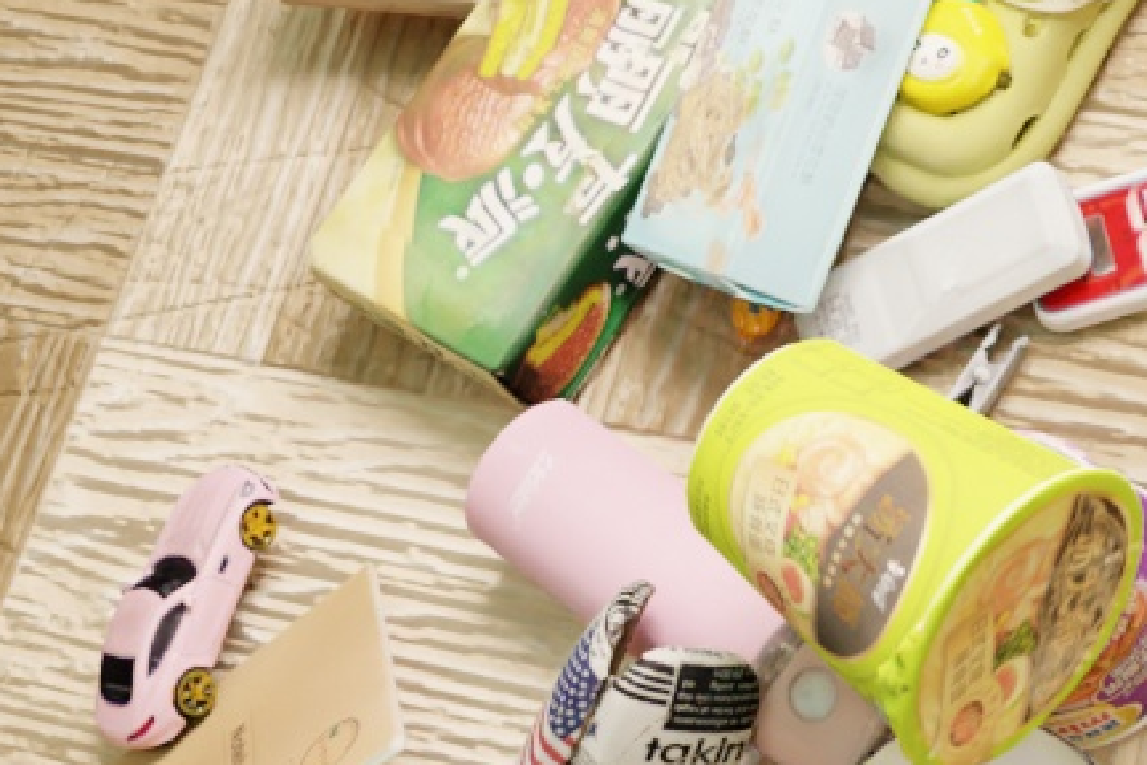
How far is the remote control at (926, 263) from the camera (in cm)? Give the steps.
Edges: (803, 337), (1075, 197)
Real size across the view ≈ 12.1 cm
Size in the image = sqrt((1075 - 803)^2 + (337 - 197)^2) = 306 px
Focal length ≈ 2440 px
Distance from the camera = focal length * real size / size in the image = 2440 * 12.1 / 306 = 96.5 cm
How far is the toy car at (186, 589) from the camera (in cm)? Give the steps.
Edges: (238, 465), (130, 752)
Real size across the view ≈ 12.5 cm
Size in the image = sqrt((238 - 130)^2 + (752 - 465)^2) = 307 px
Distance from the camera = focal length * real size / size in the image = 2440 * 12.5 / 307 = 99.3 cm
